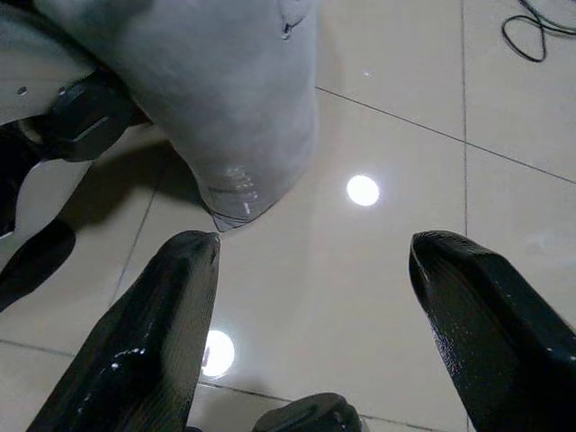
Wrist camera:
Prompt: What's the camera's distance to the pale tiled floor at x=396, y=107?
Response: about 76.0 cm

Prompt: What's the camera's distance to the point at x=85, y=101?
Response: about 29.0 cm

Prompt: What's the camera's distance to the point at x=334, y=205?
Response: about 63.3 cm

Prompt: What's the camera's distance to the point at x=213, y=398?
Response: about 50.5 cm

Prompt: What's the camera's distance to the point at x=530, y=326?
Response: about 6.0 cm

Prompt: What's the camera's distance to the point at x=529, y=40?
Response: about 95.7 cm

